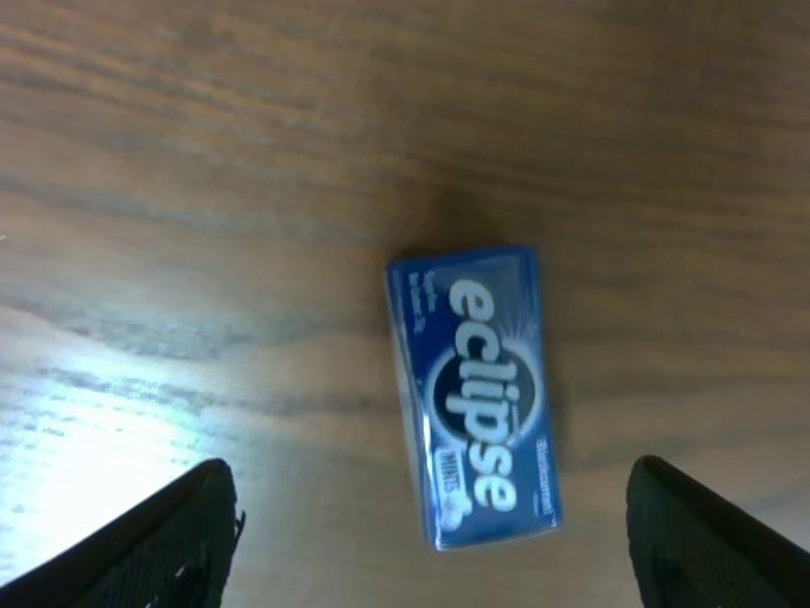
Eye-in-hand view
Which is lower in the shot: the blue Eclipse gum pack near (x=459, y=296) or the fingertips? The fingertips.
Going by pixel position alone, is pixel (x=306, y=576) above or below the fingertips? Below.
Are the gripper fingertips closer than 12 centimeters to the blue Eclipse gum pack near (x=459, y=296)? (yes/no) Yes.
